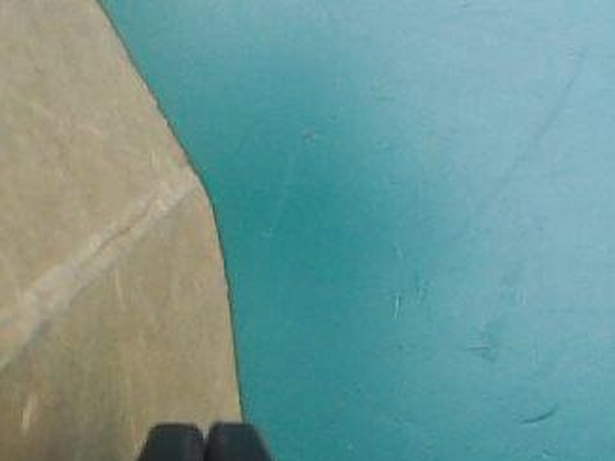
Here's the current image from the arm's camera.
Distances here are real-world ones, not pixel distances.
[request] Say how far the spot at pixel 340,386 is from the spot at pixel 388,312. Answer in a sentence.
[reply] As the crow flies, the spot at pixel 340,386 to the spot at pixel 388,312 is 0.023 m.
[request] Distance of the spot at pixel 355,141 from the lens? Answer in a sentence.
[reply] The distance between the camera and the spot at pixel 355,141 comes out to 0.229 m.
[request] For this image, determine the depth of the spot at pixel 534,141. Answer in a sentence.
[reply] The camera sees the spot at pixel 534,141 at a depth of 0.230 m.
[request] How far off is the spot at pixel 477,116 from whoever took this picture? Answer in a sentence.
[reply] Seen from the camera, the spot at pixel 477,116 lies at a depth of 0.228 m.
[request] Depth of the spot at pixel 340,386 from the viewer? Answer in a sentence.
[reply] Looking through the camera, the spot at pixel 340,386 is about 0.241 m away.
